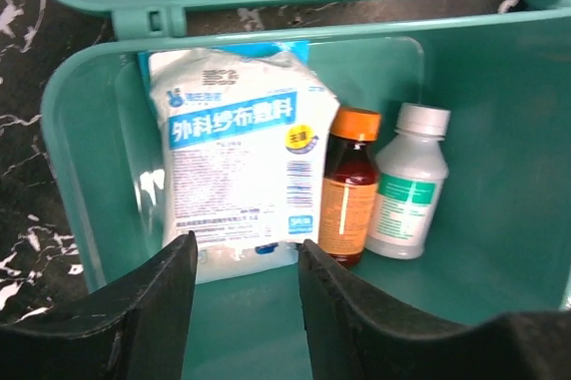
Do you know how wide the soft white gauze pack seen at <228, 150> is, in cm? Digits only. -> 8.8
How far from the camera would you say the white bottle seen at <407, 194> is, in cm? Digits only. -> 24.5
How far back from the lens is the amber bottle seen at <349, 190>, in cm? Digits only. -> 23.4
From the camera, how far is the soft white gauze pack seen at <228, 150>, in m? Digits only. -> 0.211
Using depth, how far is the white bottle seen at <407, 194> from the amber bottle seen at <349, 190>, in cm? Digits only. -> 4.1
